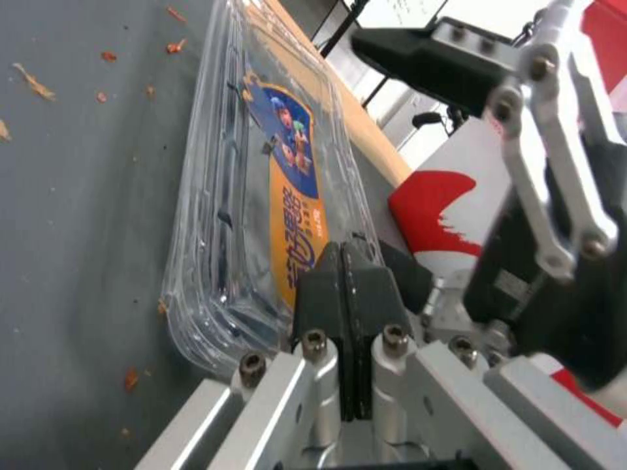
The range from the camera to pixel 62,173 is 10.4 centimetres.
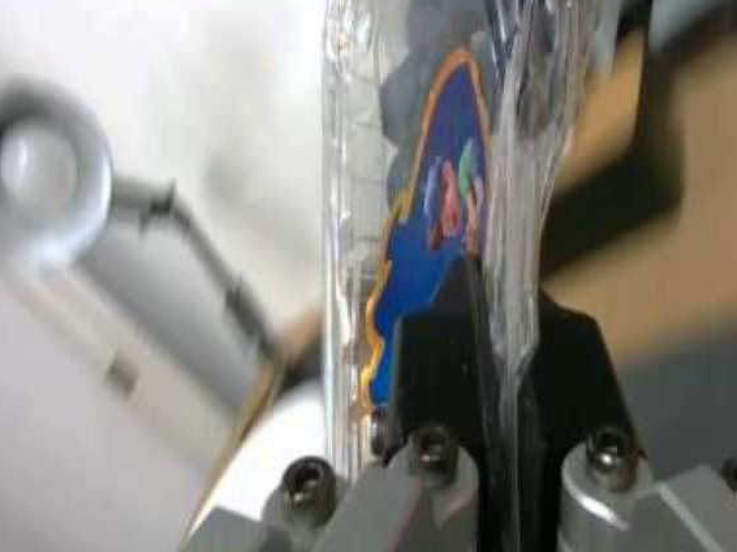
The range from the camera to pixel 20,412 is 97.0 centimetres.
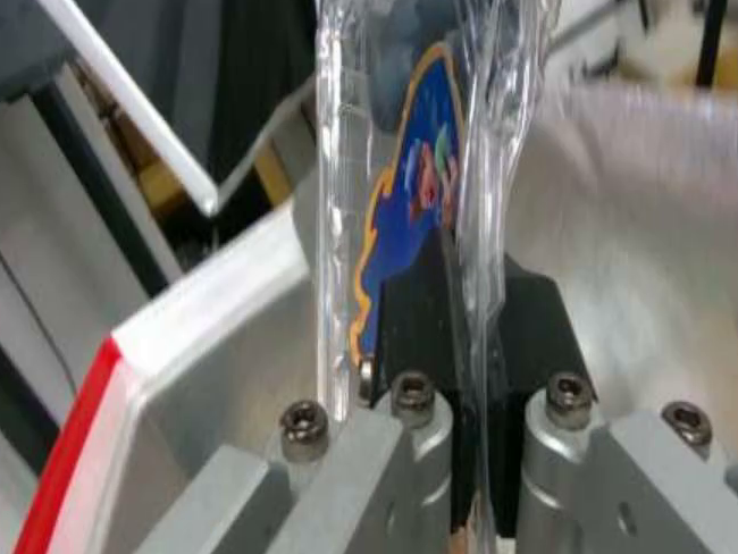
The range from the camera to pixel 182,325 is 27.2 centimetres.
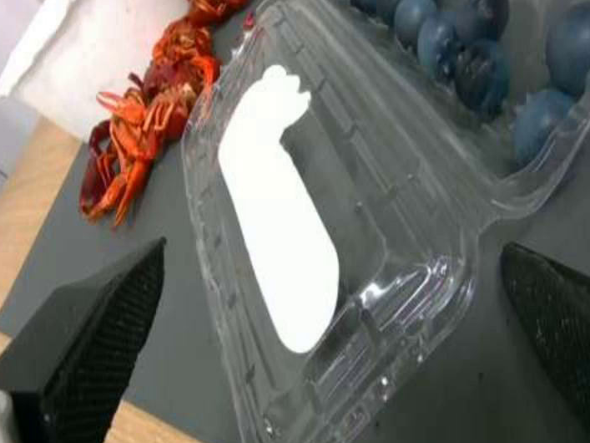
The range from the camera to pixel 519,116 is 13.4 centimetres.
